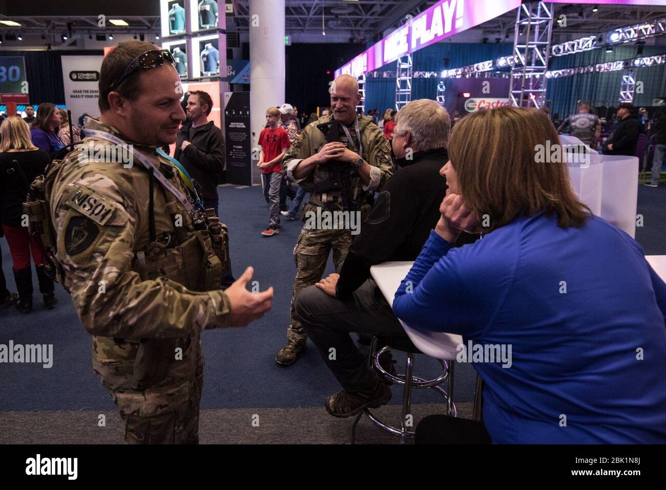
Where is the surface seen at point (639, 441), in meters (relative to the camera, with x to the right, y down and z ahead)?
(0.65, 0.42, 0.99)

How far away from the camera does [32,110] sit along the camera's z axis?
8562 millimetres

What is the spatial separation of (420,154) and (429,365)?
1.50 m

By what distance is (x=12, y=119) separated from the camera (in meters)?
3.39

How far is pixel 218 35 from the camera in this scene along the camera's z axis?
26.8ft

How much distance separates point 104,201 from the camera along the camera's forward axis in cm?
103

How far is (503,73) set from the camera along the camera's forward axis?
67.0 ft

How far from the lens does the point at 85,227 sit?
3.33ft

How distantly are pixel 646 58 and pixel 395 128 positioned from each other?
17018 millimetres

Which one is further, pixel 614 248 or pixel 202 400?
pixel 202 400

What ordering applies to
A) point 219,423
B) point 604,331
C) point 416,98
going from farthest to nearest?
1. point 416,98
2. point 219,423
3. point 604,331

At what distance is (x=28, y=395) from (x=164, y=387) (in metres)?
1.79

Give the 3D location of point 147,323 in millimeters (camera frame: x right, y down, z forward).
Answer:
(-407, 172, 1015)

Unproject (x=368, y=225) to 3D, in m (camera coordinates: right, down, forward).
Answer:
(0.15, -0.08, 1.93)

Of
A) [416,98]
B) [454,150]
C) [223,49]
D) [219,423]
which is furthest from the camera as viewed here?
[416,98]

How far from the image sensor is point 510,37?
21203 mm

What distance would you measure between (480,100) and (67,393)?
30.1 ft

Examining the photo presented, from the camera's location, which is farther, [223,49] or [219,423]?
[223,49]

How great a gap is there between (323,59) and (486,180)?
73.8 ft

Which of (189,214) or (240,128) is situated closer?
(189,214)

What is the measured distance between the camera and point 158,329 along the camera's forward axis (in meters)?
1.02

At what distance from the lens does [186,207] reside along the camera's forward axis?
1.31 meters

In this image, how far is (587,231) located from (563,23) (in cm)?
630
